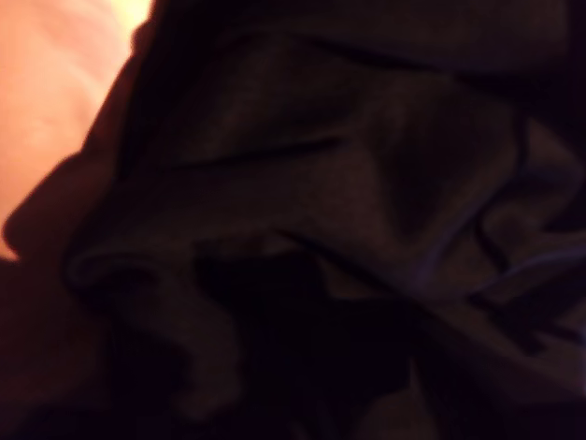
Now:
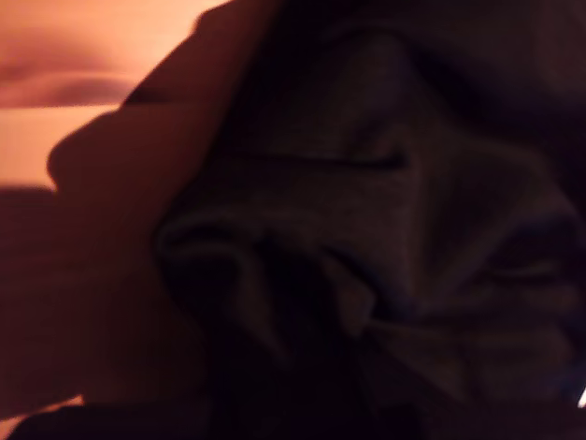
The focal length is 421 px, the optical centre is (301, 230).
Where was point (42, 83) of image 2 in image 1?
out of view
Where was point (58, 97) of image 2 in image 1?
out of view
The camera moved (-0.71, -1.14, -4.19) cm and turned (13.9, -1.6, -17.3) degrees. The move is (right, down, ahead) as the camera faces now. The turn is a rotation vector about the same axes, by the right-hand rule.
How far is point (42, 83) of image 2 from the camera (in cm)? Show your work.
In image 1: out of view, so can't triangulate
Depth by eye ~ 11.2 cm
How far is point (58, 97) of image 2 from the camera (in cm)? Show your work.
In image 1: out of view, so can't triangulate
Depth by eye ~ 11.4 cm
